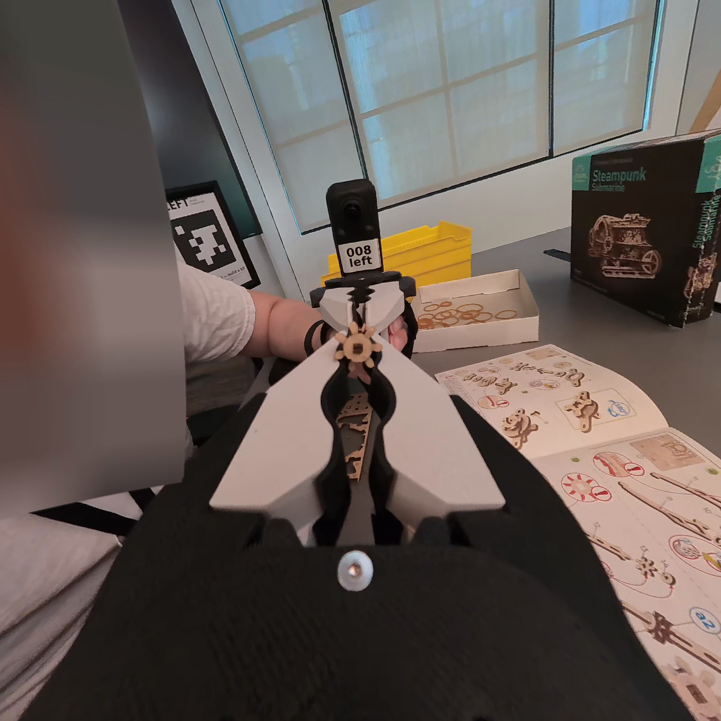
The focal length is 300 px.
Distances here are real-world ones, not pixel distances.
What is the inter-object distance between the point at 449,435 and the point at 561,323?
390 millimetres

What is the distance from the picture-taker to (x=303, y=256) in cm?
287.6

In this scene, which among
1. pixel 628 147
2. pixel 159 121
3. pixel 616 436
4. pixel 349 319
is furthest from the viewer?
pixel 159 121

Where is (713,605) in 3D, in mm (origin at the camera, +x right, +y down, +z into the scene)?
(168, 117, 144)

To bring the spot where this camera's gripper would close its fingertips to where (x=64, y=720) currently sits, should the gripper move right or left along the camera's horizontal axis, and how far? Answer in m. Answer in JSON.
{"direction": "left", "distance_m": 0.035}

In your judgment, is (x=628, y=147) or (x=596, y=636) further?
(x=628, y=147)

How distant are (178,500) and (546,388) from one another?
0.30 meters

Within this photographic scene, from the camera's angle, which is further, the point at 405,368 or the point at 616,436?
the point at 616,436

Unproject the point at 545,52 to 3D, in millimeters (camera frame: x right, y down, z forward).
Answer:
(1378, -2300, 2259)

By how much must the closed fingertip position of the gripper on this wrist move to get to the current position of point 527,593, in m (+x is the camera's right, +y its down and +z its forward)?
(0.028, 0.050, -0.106)

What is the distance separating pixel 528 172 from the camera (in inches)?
100.72

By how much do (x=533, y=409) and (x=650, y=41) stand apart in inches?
145.07

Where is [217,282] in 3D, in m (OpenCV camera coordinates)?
(-0.204, -0.112, 0.434)

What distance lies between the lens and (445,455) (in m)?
0.07

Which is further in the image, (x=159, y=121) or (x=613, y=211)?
(x=159, y=121)

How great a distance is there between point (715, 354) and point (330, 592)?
0.40 metres

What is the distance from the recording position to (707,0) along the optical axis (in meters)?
2.03

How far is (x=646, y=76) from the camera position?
2.32 m

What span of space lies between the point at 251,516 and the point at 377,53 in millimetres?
3221

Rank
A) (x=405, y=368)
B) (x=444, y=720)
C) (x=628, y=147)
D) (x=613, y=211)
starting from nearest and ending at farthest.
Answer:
(x=444, y=720) < (x=405, y=368) < (x=628, y=147) < (x=613, y=211)

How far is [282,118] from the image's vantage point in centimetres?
245.8

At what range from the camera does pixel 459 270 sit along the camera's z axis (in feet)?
1.84

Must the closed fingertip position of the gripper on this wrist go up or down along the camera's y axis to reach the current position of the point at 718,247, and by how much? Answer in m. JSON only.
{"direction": "up", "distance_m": 0.092}

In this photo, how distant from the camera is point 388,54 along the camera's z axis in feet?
7.47

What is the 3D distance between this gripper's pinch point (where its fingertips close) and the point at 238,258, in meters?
0.94

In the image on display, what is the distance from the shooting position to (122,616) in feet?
0.16
